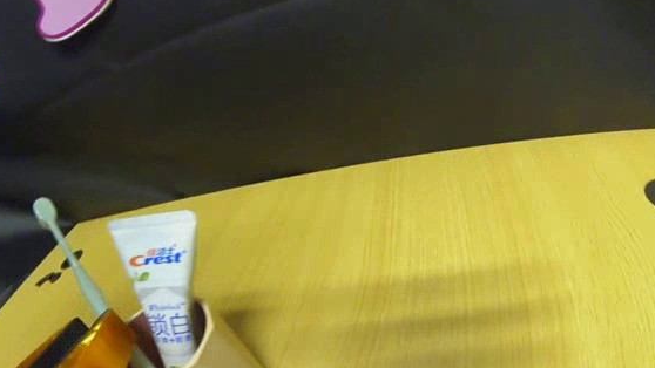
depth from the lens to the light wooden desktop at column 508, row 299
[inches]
Roughly 9.6 in from the viewpoint.
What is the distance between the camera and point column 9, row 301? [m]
Roughly 0.483 m from the viewpoint.
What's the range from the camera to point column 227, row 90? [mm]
Its depth is about 403 mm.
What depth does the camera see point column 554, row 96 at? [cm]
Around 36.0 cm.
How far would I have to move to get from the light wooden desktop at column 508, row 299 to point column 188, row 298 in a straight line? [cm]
Just about 22.0 cm.
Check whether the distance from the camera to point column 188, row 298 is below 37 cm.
yes
